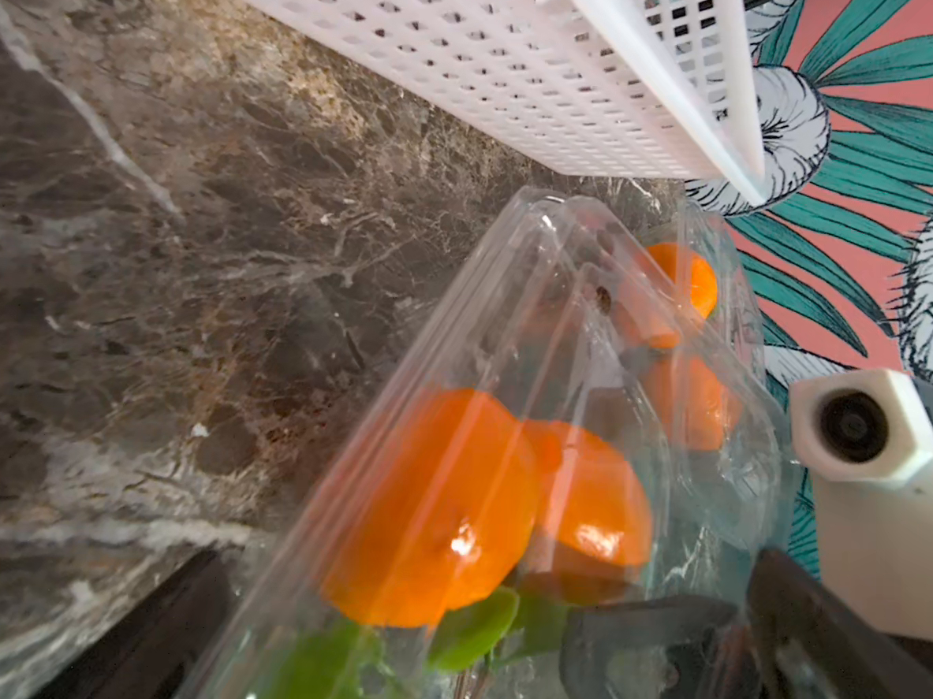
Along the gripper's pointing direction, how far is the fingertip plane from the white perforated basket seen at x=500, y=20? In the gripper's forward direction, the gap from the tips to the white perforated basket seen at x=500, y=20 measures 9 cm.
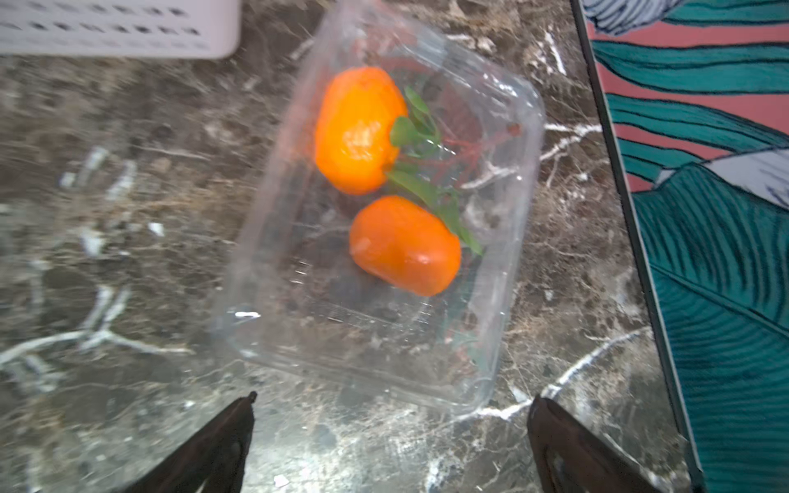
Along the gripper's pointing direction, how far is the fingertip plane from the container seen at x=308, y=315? In the gripper's forward direction, the gap from the tips to the container seen at x=308, y=315 measures 8 cm.
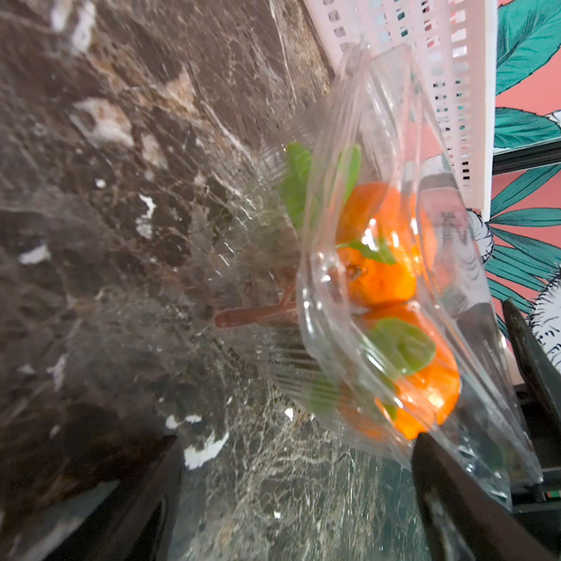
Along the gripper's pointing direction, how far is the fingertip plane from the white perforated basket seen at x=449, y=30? In the gripper's forward direction, the gap from the tips to the white perforated basket seen at x=449, y=30 measures 17 cm.
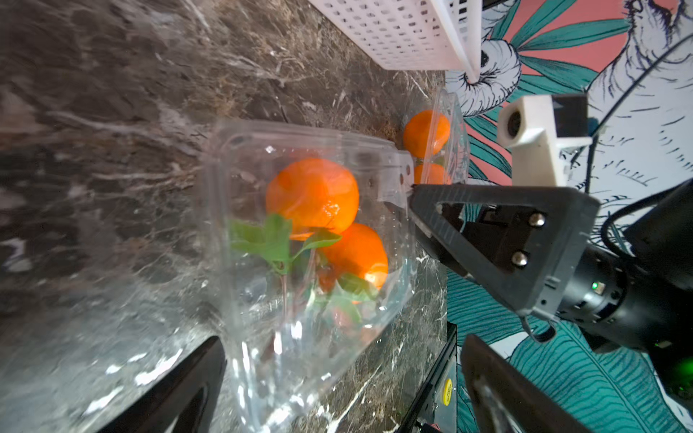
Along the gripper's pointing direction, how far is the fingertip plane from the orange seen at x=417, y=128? In the gripper's forward direction, the gap from the tips to the orange seen at x=417, y=128 measures 28 cm.
